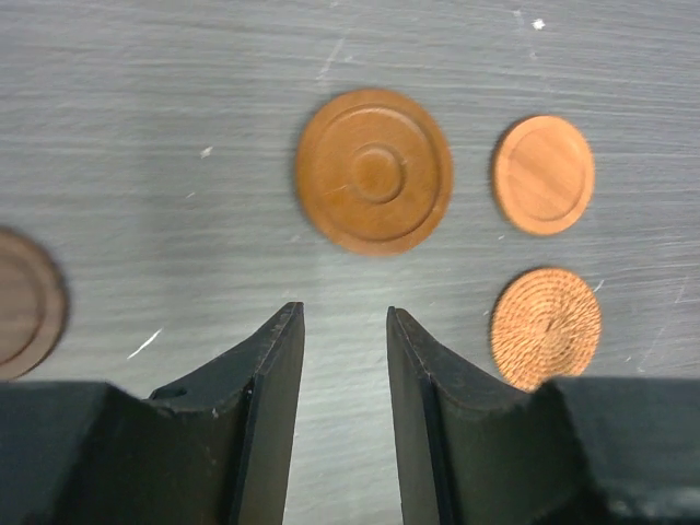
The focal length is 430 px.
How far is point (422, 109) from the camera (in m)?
0.287
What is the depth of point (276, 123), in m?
0.273
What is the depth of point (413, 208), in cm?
29.2
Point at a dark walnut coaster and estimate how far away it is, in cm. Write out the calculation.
Pixel: (33, 292)
Edge pixels: (33, 243), (33, 366)
Size in the image = 366 − 243 = 123 px
Physical size ≈ 7.1 cm
Depth = focal length × physical size / size in the image = 430 × 7.1 / 123 = 24.8 cm
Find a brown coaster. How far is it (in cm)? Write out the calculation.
Pixel: (373, 155)
Edge pixels: (374, 90), (374, 254)
Size in the image = 254 − 90 = 164 px
Physical size ≈ 10.7 cm
Depth = focal length × physical size / size in the image = 430 × 10.7 / 164 = 28.1 cm
